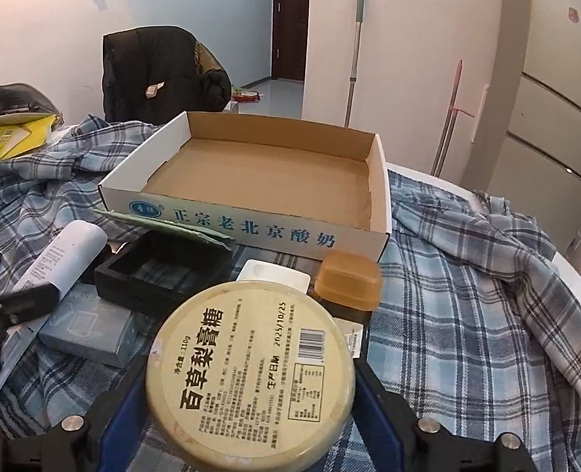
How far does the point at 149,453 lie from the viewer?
0.117 metres

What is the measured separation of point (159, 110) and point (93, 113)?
2.470ft

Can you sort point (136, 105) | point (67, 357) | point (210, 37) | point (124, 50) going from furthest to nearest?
1. point (210, 37)
2. point (136, 105)
3. point (124, 50)
4. point (67, 357)

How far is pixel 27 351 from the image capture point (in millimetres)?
143

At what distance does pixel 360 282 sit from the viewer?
0.177 m

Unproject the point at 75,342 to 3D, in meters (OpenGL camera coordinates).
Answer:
(-0.123, -0.059, -0.141)

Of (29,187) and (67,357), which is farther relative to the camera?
(29,187)

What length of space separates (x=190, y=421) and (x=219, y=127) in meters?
0.357

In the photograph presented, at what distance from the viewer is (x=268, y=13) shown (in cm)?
342.1

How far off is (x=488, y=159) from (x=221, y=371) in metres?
1.394

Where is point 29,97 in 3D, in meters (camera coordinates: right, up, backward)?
(-0.499, 0.307, -0.417)

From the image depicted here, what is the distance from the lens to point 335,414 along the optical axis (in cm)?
7.9

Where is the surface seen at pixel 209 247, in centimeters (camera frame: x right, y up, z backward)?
(-5.6, -0.8, -21.4)

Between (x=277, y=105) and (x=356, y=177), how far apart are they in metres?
2.963

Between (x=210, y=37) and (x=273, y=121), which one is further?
(x=210, y=37)

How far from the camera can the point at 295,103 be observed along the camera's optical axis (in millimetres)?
3107

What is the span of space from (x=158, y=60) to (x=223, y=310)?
4.926 ft

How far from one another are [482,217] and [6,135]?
73.1 centimetres

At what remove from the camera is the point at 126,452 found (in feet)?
0.207

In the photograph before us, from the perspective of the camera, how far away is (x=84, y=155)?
0.308 m

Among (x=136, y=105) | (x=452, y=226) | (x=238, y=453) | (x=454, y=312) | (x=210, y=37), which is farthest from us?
(x=210, y=37)

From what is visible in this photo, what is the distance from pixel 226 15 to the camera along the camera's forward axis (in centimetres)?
262.7

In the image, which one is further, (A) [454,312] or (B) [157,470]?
(A) [454,312]
